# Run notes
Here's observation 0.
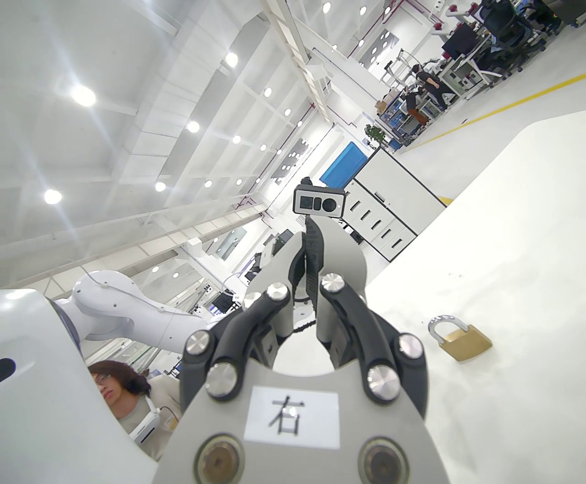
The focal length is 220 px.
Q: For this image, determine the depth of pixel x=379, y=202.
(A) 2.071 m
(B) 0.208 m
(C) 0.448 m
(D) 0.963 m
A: A
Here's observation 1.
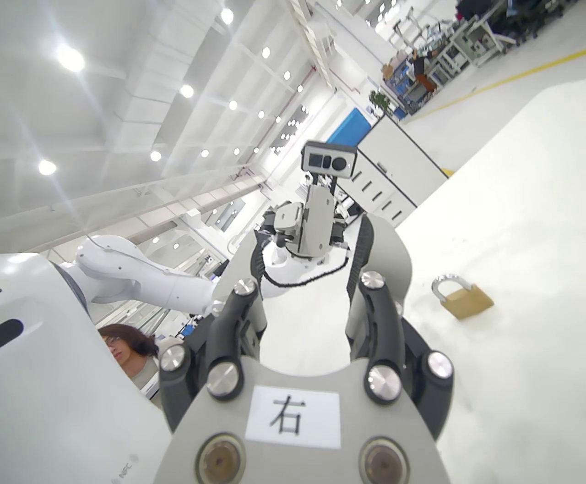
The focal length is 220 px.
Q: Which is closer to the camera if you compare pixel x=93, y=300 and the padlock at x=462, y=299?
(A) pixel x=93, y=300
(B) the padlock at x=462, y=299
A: B
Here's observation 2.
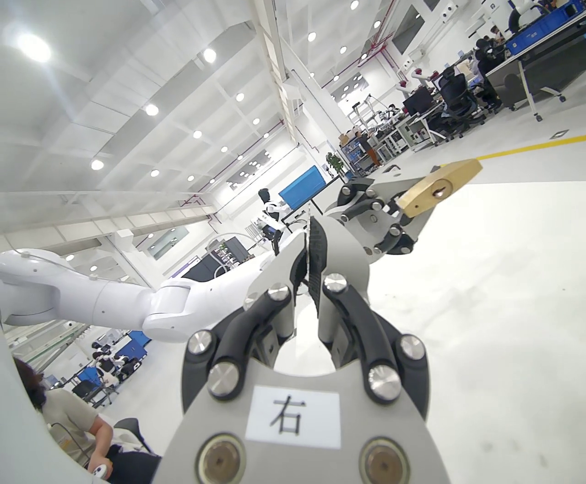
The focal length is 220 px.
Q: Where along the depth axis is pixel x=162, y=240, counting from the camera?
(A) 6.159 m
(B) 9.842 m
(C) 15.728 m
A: A
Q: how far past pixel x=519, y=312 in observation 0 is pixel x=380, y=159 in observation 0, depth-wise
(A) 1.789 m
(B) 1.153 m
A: A
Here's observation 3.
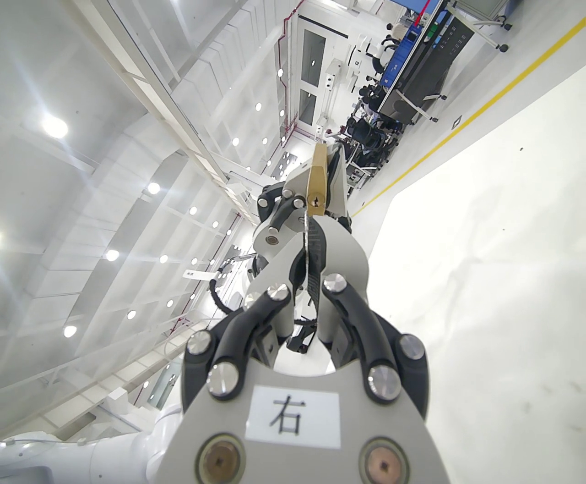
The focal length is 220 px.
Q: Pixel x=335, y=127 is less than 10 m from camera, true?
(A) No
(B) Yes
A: B
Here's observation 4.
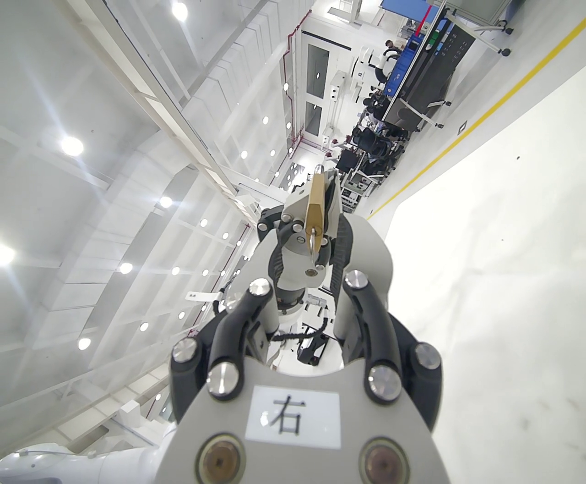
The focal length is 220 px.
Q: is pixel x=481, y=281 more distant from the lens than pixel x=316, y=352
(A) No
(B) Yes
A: A
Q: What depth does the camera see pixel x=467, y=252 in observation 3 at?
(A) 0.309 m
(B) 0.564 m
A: A
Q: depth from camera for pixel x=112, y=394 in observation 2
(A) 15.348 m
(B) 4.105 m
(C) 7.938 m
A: B
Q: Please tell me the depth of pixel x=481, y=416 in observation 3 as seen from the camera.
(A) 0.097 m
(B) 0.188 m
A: B
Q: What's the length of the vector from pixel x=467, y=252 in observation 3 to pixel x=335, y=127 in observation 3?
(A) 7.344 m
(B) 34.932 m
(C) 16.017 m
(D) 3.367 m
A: A
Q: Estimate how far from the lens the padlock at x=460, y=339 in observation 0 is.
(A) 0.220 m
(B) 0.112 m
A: A
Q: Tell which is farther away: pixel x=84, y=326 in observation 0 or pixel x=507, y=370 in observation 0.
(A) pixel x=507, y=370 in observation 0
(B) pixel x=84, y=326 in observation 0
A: B
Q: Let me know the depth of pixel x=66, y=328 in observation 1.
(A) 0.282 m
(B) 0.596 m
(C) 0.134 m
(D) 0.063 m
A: A
